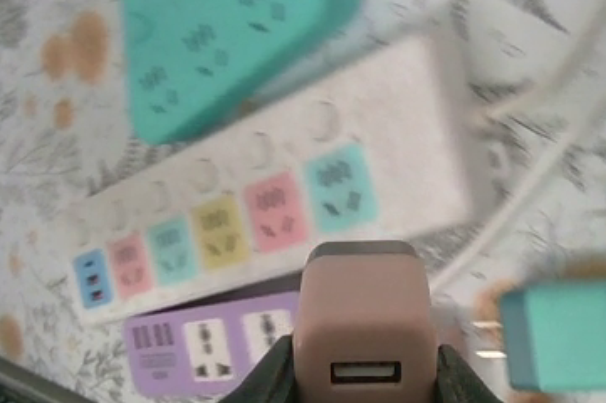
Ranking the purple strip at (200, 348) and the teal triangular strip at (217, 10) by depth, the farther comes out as the purple strip.
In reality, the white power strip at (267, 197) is 7.7 centimeters wide.
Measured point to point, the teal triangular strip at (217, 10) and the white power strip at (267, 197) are 9.1 centimeters apart.
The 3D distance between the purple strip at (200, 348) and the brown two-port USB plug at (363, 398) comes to 26.6 centimeters.
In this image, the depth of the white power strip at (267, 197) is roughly 31.8 centimeters.
